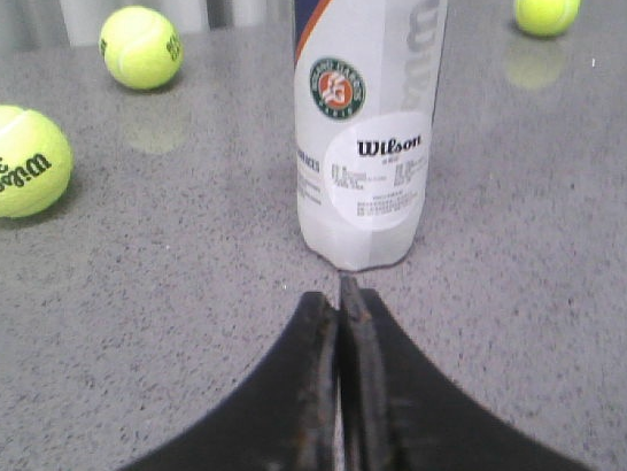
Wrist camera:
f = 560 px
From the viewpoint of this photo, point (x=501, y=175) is 40 cm away.
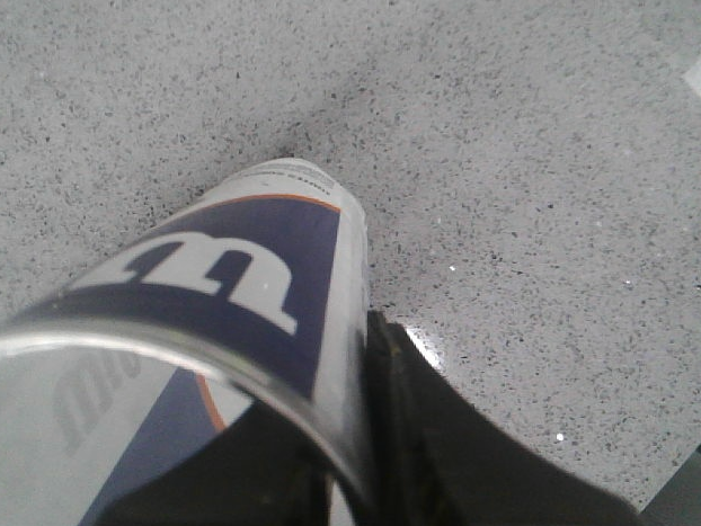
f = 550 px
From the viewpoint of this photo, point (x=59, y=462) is 12 cm away.
